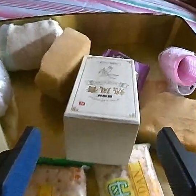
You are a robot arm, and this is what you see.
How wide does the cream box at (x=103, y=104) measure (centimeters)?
About 5.1 centimeters
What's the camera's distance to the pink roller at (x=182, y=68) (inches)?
About 8.6 inches
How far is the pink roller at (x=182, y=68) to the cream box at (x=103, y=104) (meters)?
About 0.107 meters
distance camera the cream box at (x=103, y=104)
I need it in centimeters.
About 15.7 centimeters
